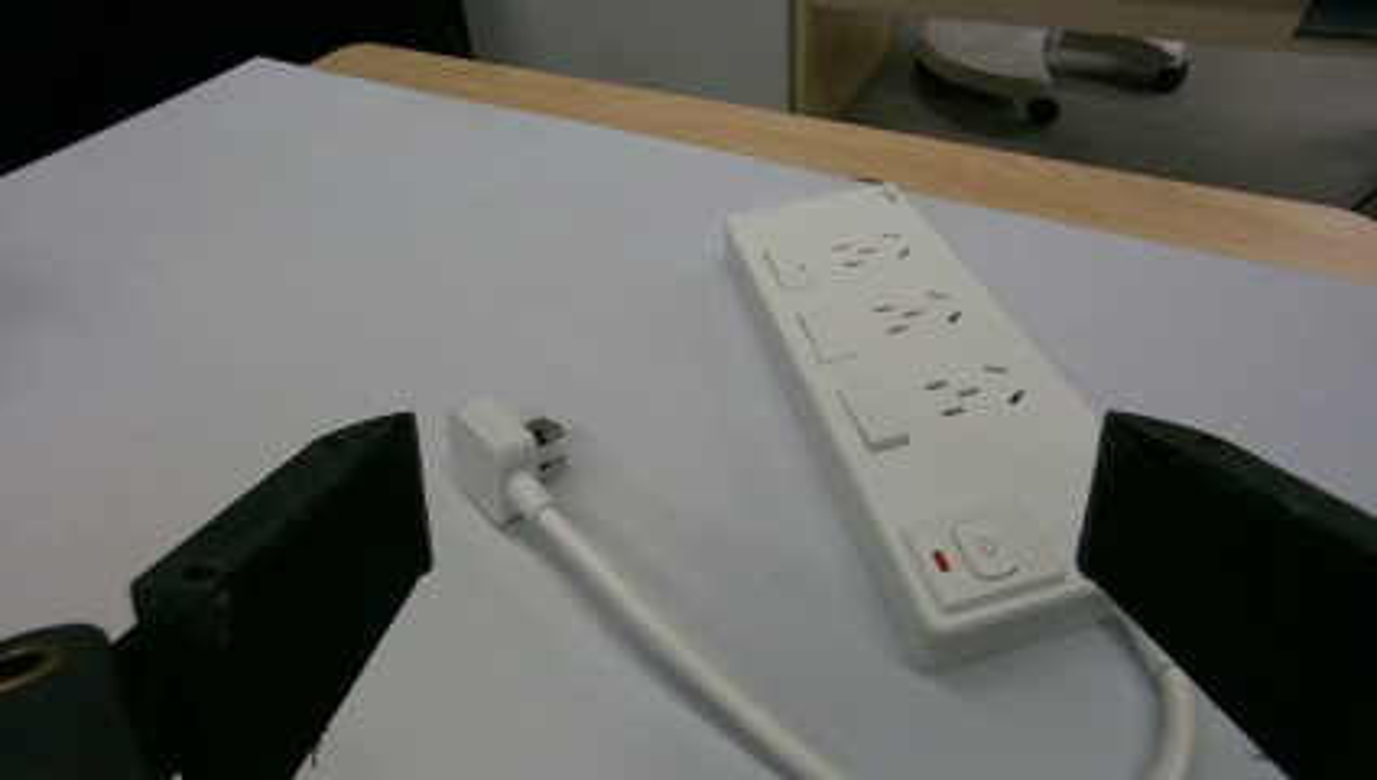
If the picture were gradually cropped from its left side, which of the plug at (498, 446) or the power strip at (949, 424) would survive longer?
A) the power strip
B) the plug
A)
If we cropped this photo down to only its right half, would the power strip at (949, 424) still be in it?
A) no
B) yes
B)
